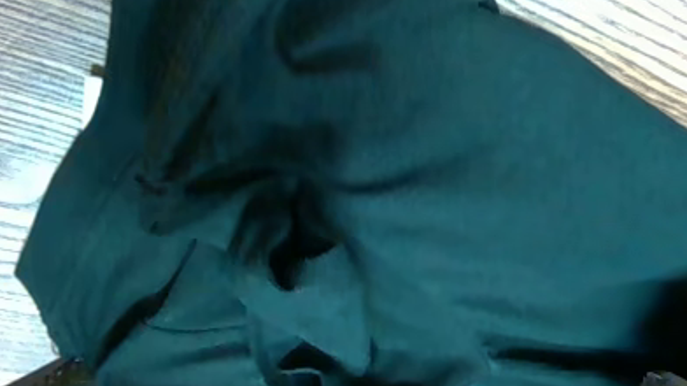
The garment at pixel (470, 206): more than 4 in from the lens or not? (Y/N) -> Y
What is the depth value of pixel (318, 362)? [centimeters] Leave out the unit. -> 26.4
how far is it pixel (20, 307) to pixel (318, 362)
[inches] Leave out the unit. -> 5.3
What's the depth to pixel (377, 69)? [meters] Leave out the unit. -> 0.198
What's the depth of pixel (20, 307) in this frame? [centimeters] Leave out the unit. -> 25.4
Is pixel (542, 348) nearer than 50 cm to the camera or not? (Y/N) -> Y
